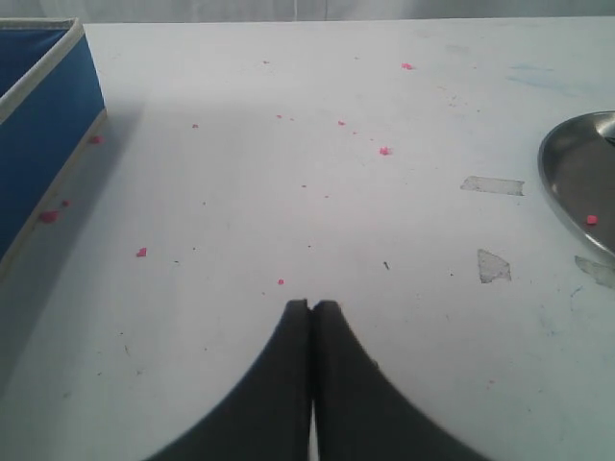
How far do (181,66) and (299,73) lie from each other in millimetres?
137

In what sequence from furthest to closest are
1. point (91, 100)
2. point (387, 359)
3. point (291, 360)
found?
point (91, 100) > point (387, 359) > point (291, 360)

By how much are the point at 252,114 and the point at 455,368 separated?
0.307 m

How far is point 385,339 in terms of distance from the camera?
0.280 metres

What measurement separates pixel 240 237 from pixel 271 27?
41.3 centimetres

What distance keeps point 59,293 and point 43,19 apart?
0.838 ft

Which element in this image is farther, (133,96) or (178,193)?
(133,96)

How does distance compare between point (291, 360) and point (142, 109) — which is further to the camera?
point (142, 109)

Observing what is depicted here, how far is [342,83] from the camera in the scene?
533mm

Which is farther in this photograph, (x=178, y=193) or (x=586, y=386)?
(x=178, y=193)

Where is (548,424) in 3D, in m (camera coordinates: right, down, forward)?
(0.124, 0.111, 0.246)

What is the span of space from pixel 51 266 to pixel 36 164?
3.15 inches

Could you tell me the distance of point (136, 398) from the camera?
24.5 centimetres

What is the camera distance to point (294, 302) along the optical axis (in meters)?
0.293

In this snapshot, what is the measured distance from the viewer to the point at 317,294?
303 mm

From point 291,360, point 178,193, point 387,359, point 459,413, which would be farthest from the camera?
point 178,193

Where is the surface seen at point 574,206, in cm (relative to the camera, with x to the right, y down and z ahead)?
(21.3, -0.2, 38.0)

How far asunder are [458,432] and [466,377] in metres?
0.032

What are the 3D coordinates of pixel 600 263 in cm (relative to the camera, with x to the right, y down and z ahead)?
(20.7, 3.9, 33.7)

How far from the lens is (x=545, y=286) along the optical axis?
31.8cm

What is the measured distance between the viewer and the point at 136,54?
57.0cm

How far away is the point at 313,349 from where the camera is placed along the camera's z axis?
92 mm

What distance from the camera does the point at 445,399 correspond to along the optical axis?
25.4cm
